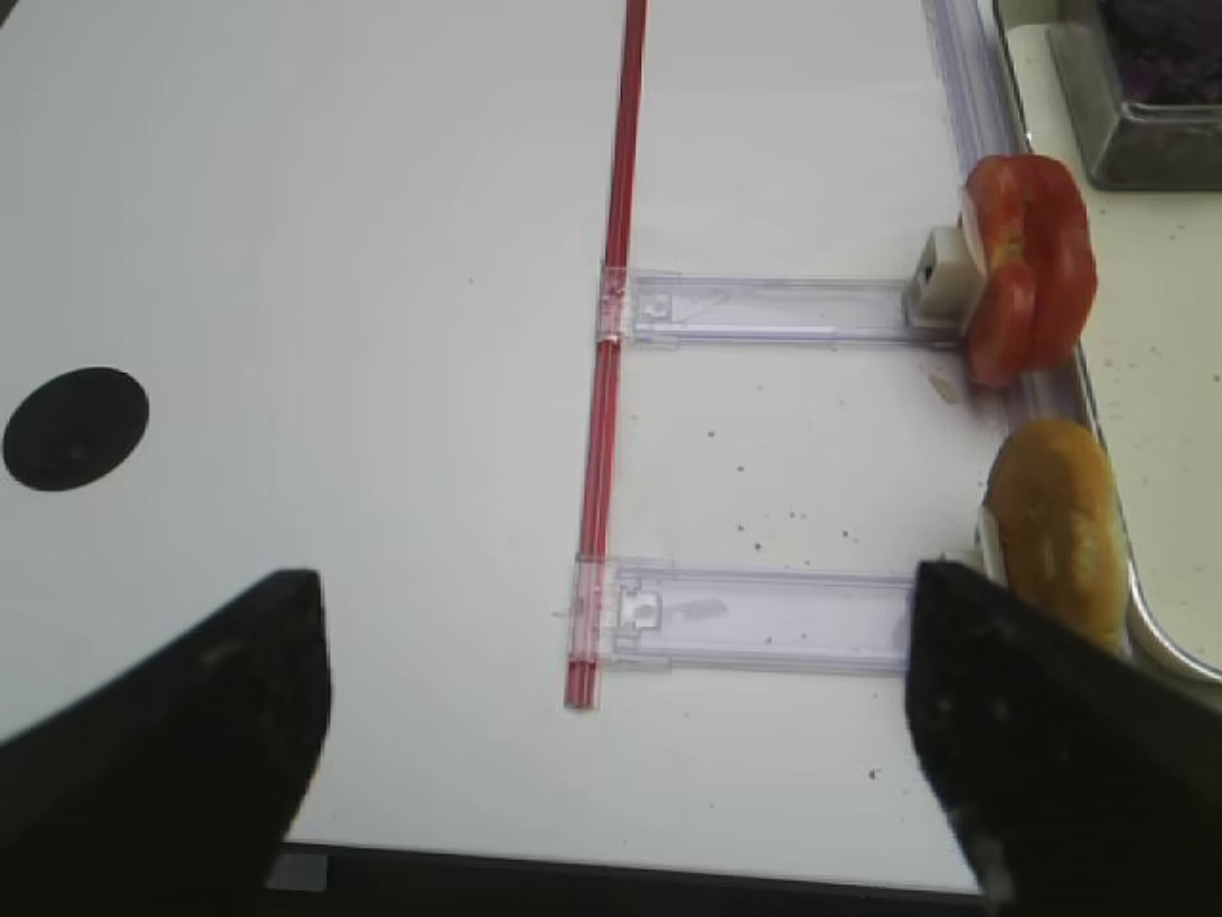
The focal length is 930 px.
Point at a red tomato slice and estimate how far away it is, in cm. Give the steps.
Position in the image: (999, 335)
Opposite edges: (992, 387), (1010, 264)
Size in pixels = sqrt((1010 - 992)^2 + (387 - 264)^2) = 124 px
Actual size ≈ 4.6 cm
Depth = focal length * actual size / size in pixels = 930 * 4.6 / 124 = 34.5 cm
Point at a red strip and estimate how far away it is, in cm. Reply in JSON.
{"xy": [583, 669], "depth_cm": 33.0}
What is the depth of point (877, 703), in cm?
32.0
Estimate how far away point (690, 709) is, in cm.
32.2
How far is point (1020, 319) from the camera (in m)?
0.33
